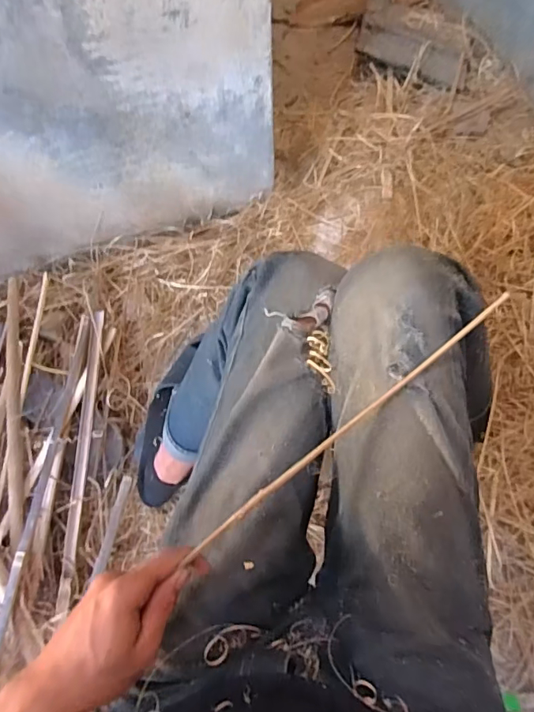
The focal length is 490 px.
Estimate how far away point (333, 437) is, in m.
0.40
